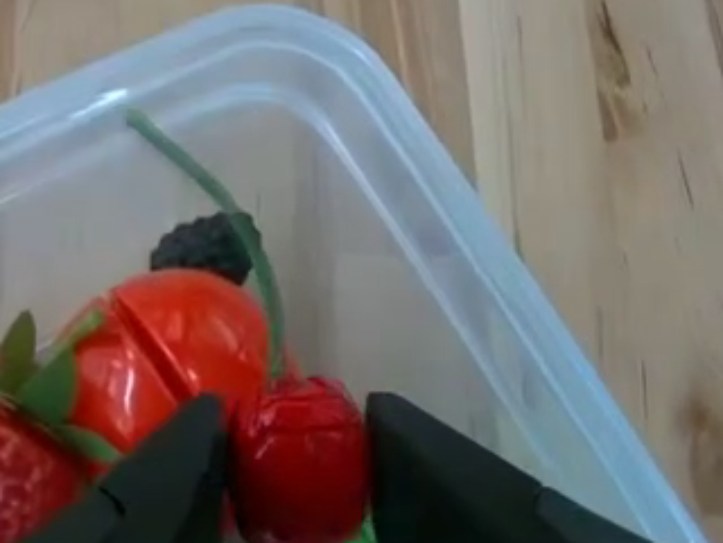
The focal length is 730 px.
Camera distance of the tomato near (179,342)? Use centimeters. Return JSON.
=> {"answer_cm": 12.4}
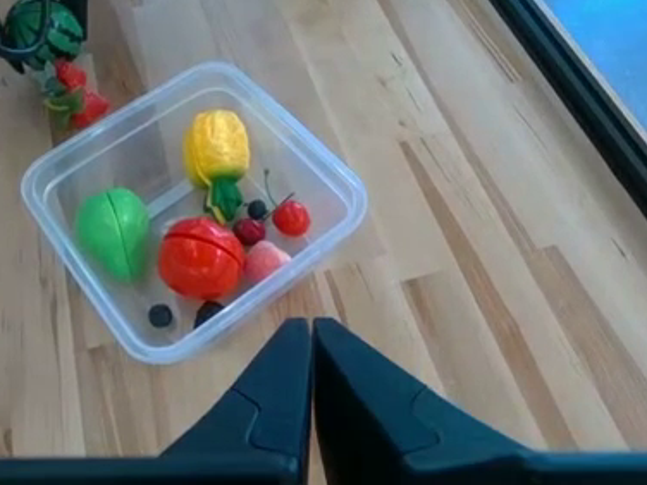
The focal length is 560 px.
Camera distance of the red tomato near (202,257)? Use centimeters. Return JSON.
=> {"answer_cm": 34.2}
